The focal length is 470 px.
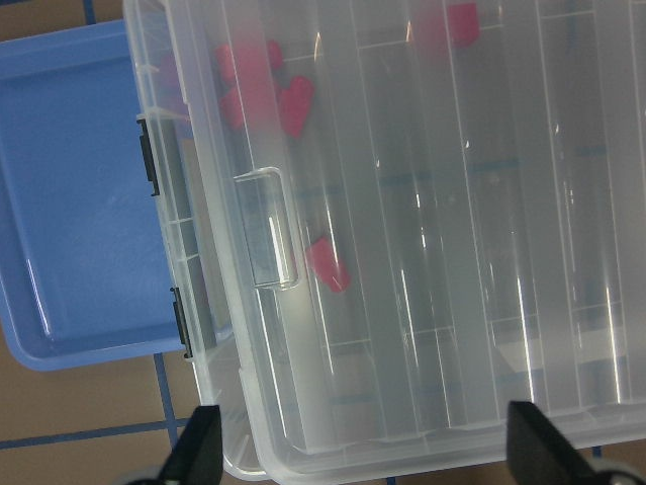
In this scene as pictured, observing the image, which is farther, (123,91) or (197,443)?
(123,91)

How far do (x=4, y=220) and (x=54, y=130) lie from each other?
0.106m

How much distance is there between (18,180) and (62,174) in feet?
0.151

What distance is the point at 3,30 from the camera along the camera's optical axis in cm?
46.5

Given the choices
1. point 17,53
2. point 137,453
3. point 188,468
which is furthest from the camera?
point 137,453

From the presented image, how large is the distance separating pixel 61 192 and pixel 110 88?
0.119m

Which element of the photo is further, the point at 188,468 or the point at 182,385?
the point at 182,385

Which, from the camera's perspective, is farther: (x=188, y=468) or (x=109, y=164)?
(x=109, y=164)

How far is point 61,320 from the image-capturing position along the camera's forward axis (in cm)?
50.2

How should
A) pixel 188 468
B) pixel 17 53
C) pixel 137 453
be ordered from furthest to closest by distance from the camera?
pixel 137 453
pixel 17 53
pixel 188 468

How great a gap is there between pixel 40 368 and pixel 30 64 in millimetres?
305

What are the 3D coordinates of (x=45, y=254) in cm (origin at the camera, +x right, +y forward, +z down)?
(-29.1, 49.3, 1.3)

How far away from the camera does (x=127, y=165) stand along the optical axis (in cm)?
47.9

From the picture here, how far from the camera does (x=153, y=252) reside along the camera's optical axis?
0.491 meters

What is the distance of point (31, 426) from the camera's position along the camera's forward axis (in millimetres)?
520

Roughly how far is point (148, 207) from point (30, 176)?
124 mm

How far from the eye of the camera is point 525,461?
0.432ft

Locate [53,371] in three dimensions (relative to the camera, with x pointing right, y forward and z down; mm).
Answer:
(-294, 510, 140)

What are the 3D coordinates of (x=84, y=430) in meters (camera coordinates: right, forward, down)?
(-0.266, 0.521, 0.210)

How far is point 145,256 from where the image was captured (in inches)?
19.35

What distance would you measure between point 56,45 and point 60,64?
1.8 cm

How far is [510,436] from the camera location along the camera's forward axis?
0.143 m

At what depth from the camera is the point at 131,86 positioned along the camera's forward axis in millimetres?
469
